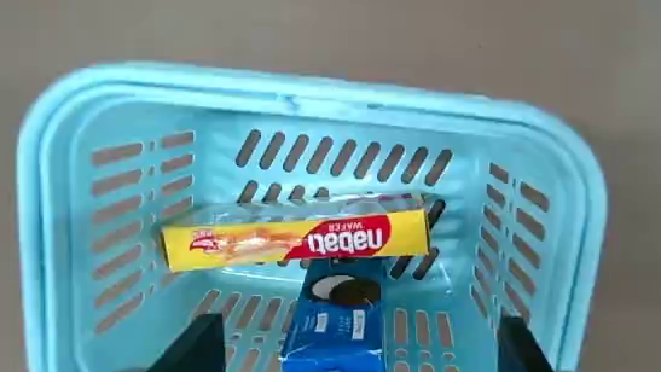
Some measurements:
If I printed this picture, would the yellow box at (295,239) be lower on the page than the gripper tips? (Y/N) N
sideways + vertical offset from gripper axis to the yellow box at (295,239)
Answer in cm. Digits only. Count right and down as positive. [-6.4, 2.4]
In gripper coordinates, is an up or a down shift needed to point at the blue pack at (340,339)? down
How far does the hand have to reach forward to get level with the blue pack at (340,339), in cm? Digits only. 12.4
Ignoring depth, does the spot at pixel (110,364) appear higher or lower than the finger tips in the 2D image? lower
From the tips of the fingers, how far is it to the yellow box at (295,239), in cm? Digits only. 19.8
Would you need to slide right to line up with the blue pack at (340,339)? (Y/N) N
